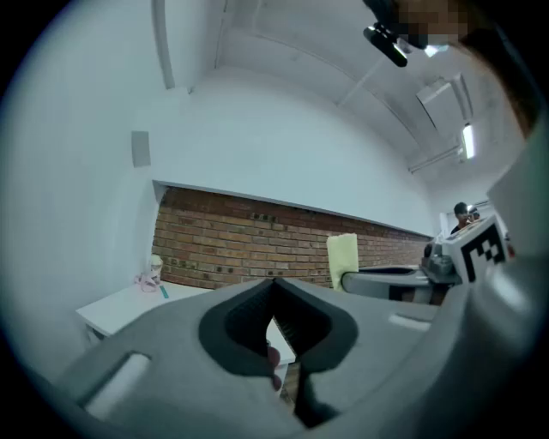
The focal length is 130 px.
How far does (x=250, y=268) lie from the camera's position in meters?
0.89

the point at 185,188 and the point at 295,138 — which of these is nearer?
the point at 185,188

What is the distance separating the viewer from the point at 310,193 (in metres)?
0.99

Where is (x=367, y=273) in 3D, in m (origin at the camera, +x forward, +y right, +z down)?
(0.132, 0.114, 0.068)

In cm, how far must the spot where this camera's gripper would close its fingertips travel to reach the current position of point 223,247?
84.7

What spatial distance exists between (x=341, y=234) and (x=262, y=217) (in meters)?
0.82

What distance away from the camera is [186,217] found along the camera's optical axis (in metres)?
0.81

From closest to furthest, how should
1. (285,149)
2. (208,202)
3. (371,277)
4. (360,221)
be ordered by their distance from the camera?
(371,277) → (208,202) → (285,149) → (360,221)

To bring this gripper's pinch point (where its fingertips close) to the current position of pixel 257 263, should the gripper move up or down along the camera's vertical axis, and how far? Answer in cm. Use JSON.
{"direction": "down", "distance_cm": 28.3}

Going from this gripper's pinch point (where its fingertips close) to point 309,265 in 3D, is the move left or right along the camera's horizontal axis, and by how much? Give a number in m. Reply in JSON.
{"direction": "right", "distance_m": 0.287}

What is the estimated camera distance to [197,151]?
0.75 metres

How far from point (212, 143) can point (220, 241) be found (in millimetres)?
699

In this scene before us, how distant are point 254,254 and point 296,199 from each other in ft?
1.66

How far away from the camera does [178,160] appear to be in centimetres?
70.5

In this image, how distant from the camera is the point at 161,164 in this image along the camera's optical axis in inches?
26.08

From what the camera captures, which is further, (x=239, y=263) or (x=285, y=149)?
(x=285, y=149)

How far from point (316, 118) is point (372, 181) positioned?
1007 mm

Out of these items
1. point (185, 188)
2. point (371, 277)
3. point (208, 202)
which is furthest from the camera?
point (208, 202)

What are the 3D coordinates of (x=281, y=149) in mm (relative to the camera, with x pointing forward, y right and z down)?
(973, 60, -550)

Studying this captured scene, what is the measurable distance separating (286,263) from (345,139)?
5.086ft

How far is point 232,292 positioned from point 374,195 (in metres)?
1.75

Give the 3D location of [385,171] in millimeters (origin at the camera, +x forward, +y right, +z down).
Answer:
(1551, 1690, -711)

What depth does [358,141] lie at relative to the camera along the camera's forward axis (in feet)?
4.65

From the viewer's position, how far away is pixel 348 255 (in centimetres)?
16.0

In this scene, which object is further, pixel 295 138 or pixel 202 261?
pixel 295 138

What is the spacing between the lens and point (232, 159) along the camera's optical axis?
32.63 inches

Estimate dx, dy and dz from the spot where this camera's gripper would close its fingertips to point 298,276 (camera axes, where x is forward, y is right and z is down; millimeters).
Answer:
(881, 192, 427)
